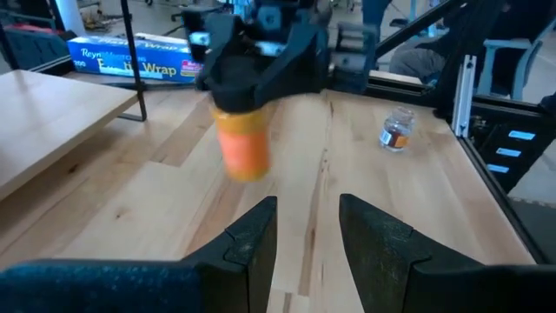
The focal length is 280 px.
### Sorting the image centre and the jar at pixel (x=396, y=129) by x ascending, which comes first, the object or the centre?
A) the object
B) the centre
B)

### For someone facing the lens head-on, which arm, left or right, could reach the jar without crossing their body?
A) right
B) left
B)

